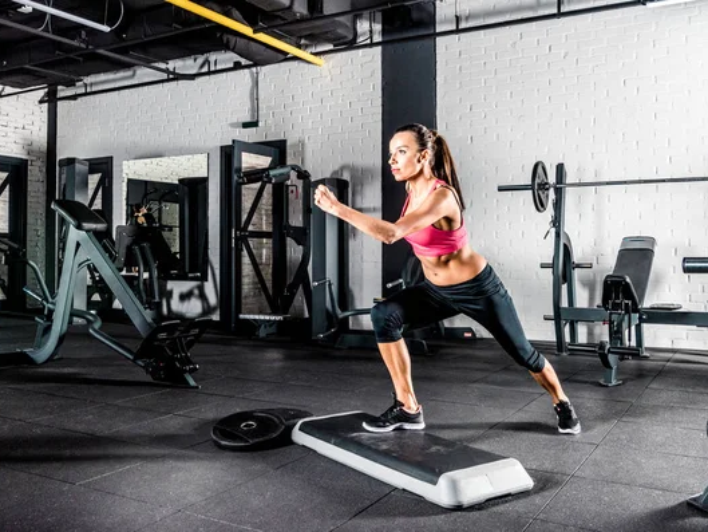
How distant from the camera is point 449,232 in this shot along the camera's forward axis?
2.72 metres

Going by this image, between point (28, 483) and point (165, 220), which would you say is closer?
point (28, 483)

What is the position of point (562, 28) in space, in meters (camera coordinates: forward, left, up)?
(6.09, -1.99, 2.26)

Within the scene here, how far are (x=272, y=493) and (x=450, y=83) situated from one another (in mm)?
5293

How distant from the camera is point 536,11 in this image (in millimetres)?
6179

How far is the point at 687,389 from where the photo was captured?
411cm

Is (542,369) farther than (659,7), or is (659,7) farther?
(659,7)

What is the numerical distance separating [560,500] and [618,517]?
0.70 feet

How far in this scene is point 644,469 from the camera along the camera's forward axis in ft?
8.34

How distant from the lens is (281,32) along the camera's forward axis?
6.75 meters

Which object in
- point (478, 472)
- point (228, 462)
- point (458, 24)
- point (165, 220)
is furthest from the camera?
point (165, 220)

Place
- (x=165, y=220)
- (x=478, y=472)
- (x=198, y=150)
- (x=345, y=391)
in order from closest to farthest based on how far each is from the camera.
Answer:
(x=478, y=472) < (x=345, y=391) < (x=198, y=150) < (x=165, y=220)

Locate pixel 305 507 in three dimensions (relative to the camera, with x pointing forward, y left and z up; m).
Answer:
(2.17, 0.16, -0.81)

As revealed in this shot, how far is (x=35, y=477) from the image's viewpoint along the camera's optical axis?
250 centimetres

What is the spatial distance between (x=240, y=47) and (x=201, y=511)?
5571 mm

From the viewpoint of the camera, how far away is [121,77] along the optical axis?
9.18 metres

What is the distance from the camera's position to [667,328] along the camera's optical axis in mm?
5667

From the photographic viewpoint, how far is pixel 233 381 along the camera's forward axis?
449 cm

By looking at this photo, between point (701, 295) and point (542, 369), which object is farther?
point (701, 295)

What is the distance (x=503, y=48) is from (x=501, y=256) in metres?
2.07

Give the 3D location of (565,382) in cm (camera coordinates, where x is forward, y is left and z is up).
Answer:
(437, -145, -80)

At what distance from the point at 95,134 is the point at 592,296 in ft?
23.7

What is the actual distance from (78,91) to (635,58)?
7.78m
